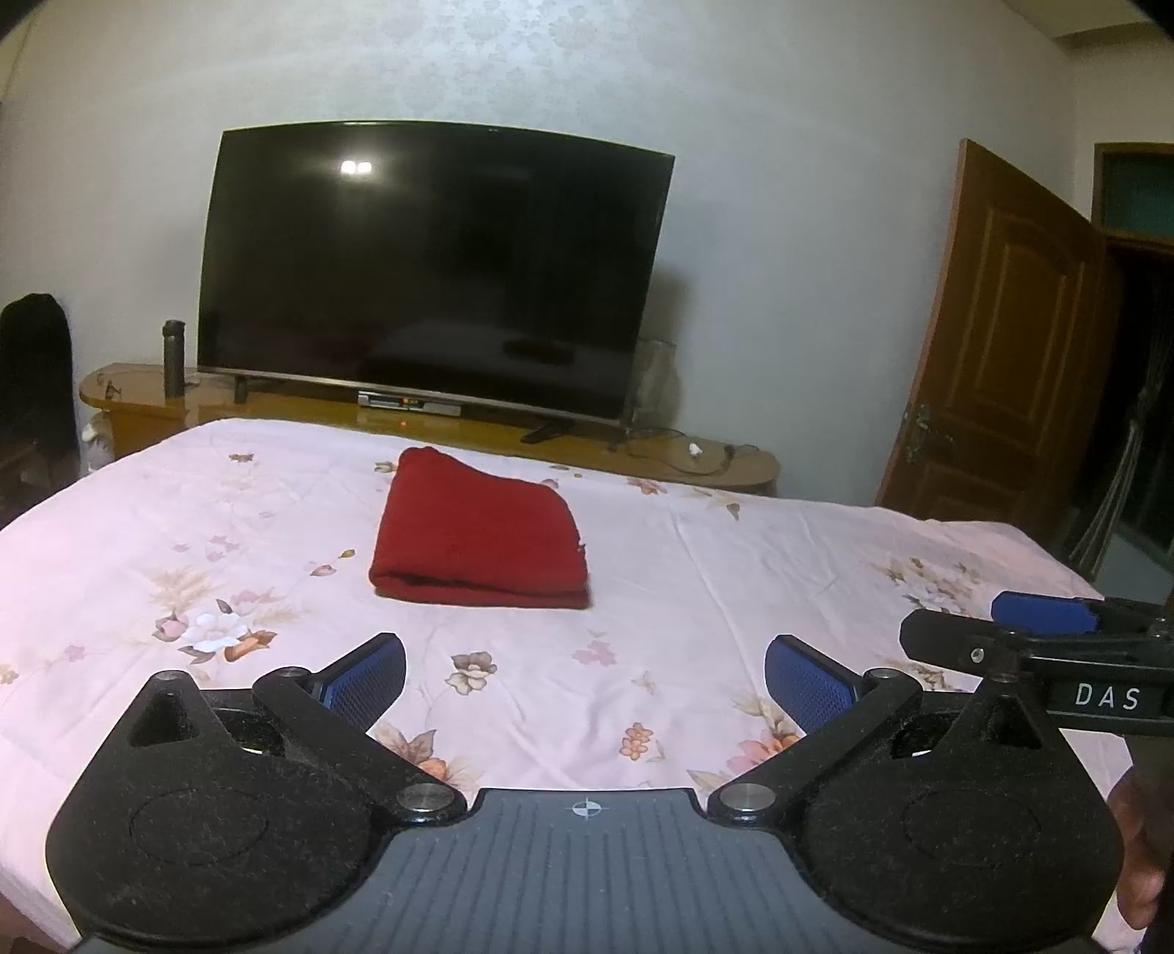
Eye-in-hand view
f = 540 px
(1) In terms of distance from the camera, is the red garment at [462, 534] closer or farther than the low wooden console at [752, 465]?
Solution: Closer.
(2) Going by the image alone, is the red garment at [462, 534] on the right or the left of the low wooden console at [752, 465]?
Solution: Left.
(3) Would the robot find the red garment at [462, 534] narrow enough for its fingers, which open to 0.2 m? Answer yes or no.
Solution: No.
